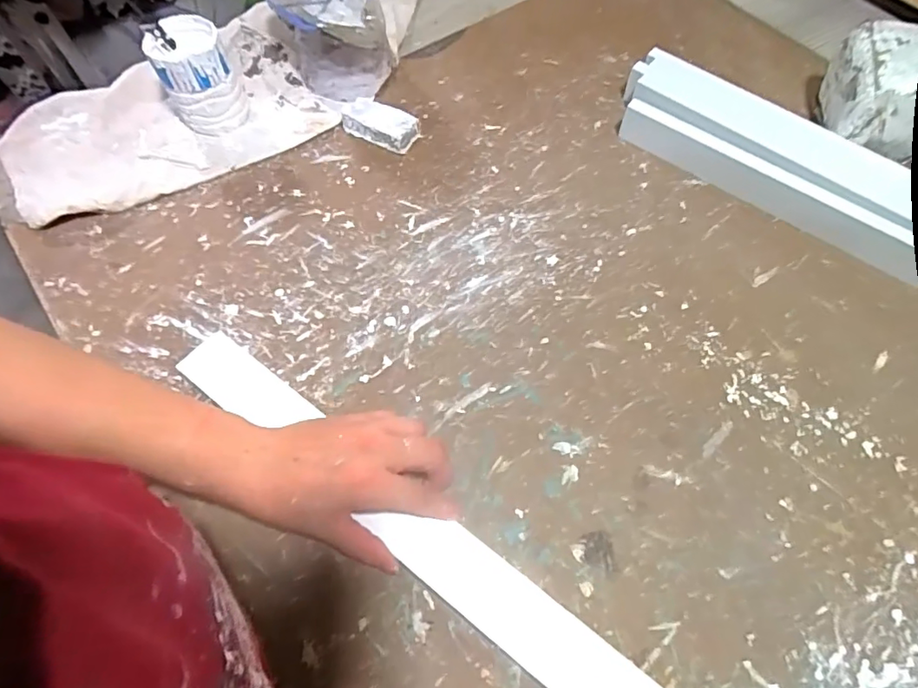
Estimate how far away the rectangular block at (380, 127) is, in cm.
53.7
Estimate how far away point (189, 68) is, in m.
0.48
